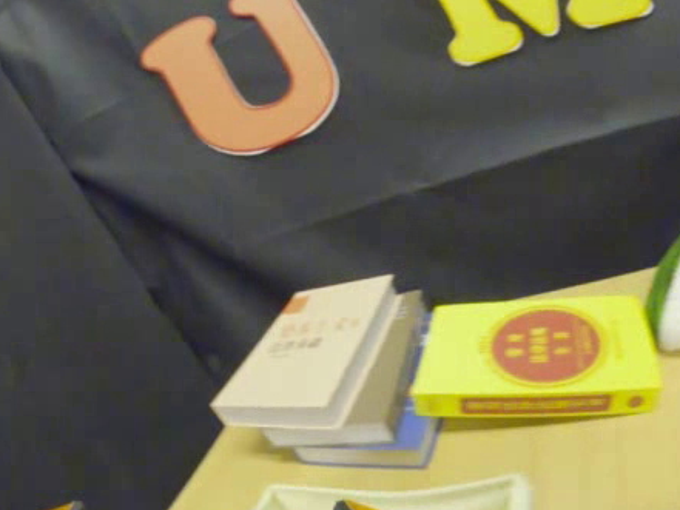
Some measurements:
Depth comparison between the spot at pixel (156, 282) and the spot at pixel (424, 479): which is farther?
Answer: In this photo, of the spot at pixel (156, 282) and the spot at pixel (424, 479), the more distant one is the spot at pixel (156, 282).
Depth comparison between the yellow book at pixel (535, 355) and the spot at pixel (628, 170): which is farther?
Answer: In this photo, of the yellow book at pixel (535, 355) and the spot at pixel (628, 170), the more distant one is the spot at pixel (628, 170).
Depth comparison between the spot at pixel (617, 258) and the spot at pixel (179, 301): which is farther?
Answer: In this photo, of the spot at pixel (617, 258) and the spot at pixel (179, 301), the more distant one is the spot at pixel (179, 301).
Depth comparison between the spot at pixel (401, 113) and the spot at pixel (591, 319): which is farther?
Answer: In this photo, of the spot at pixel (401, 113) and the spot at pixel (591, 319), the more distant one is the spot at pixel (401, 113).
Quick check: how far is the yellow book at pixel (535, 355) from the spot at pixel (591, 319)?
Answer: The estimated distance from the spot at pixel (591, 319) to the yellow book at pixel (535, 355) is 4.0 in.
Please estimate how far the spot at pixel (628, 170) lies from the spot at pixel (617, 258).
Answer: The spot at pixel (617, 258) lies at a distance from the spot at pixel (628, 170) of about 6.8 in.
